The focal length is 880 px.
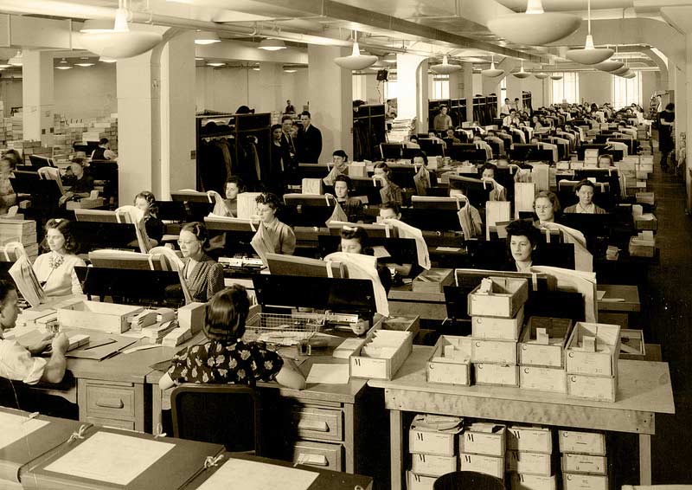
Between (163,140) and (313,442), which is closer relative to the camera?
(313,442)

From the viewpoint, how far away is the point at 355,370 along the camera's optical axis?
12.7ft

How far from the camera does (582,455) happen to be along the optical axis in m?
3.69

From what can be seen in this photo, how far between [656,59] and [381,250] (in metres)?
20.4

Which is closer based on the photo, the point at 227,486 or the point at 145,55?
the point at 227,486

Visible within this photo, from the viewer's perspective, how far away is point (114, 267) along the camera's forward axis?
5.17m

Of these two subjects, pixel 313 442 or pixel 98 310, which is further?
pixel 98 310

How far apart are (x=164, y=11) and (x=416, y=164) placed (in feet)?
15.1

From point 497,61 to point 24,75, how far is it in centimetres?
1333

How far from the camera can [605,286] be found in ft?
19.2

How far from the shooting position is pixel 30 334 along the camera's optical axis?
450cm

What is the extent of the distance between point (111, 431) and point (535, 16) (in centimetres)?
277

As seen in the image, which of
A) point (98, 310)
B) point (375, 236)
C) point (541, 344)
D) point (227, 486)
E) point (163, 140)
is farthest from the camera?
point (163, 140)

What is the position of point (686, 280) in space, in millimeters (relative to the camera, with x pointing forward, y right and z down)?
(9180, 3541, 364)

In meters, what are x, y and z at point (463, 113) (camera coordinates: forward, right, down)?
(25.34, 3.37, -3.76)

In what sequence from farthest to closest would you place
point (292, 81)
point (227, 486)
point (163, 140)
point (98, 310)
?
point (292, 81), point (163, 140), point (98, 310), point (227, 486)

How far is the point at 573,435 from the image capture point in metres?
3.68

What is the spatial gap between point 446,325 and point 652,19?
13.2 metres

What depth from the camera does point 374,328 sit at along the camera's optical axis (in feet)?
14.4

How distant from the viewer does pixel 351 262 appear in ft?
15.6

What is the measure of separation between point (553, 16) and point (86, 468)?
2992 mm

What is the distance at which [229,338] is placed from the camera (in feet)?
12.2

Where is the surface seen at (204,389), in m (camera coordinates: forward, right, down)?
(3.44, -0.55, 0.56)
